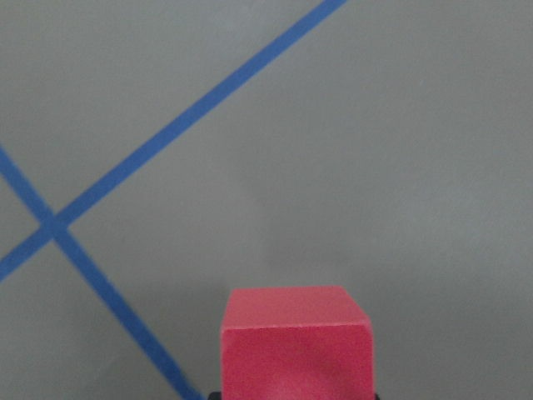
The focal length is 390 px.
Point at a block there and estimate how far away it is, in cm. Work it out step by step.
Pixel: (296, 343)
Opposite edges: (221, 342), (371, 342)
Span in the image = 371 - 221 = 150 px
True span ≈ 4.9 cm
Depth = focal length · true span / span in the image = 390 · 4.9 / 150 = 12.7 cm
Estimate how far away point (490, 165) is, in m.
0.256
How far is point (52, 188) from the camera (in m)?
0.235
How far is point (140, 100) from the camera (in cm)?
24.5
